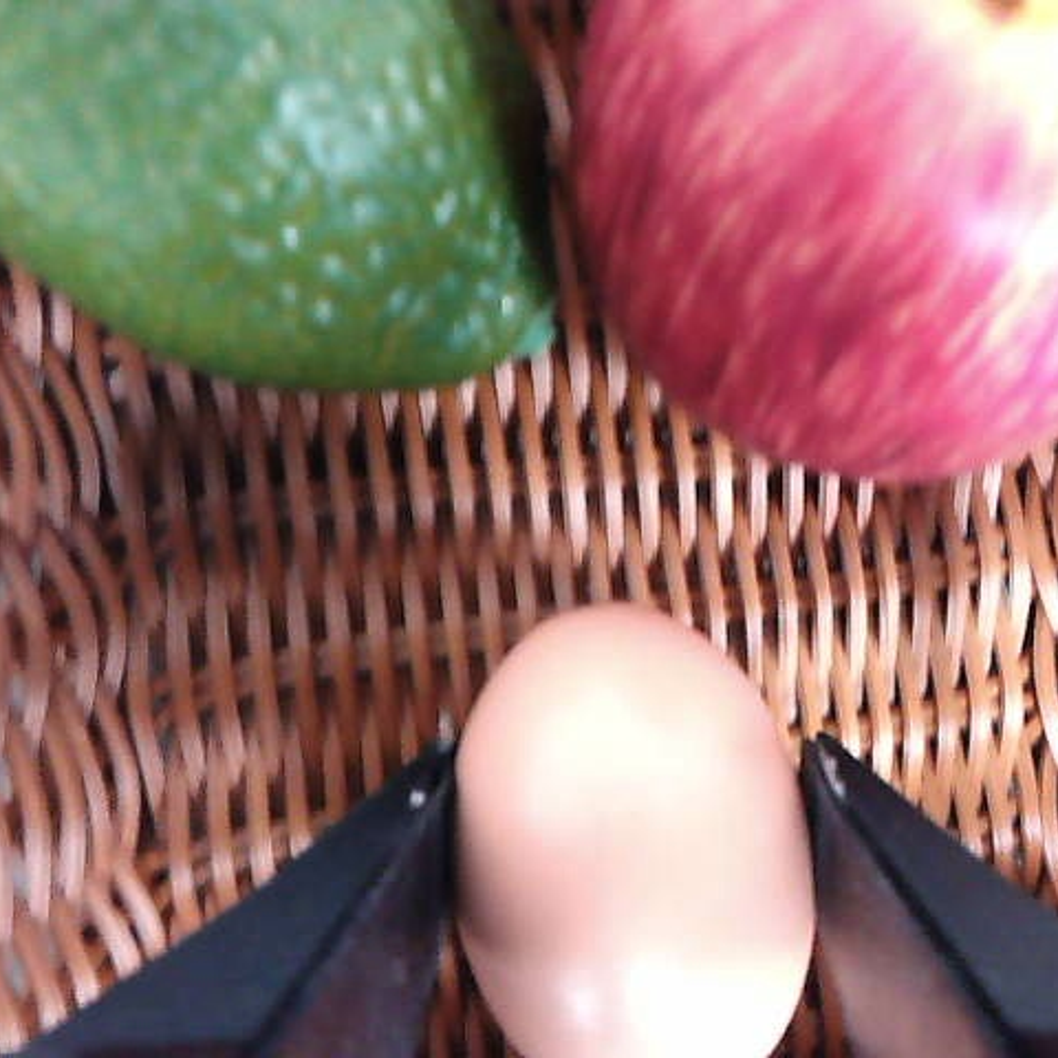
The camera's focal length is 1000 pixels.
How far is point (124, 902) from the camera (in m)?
0.131
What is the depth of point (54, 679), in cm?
12.3
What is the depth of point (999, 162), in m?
0.072
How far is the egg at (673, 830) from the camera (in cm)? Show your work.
True span ≈ 3.9 cm
Opposite edges: (457, 830), (805, 830)
Apparent span = 805 - 457 = 348 px
Distance from the camera = focal length * true span / apparent span = 1000 * 3.9 / 348 = 11.2 cm
